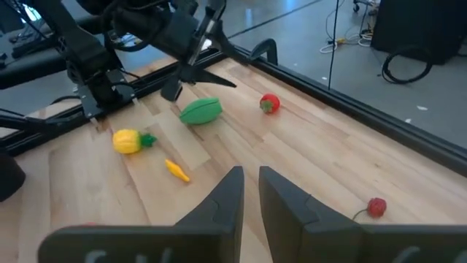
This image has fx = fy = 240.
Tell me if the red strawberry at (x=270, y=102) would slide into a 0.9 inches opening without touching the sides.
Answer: No.
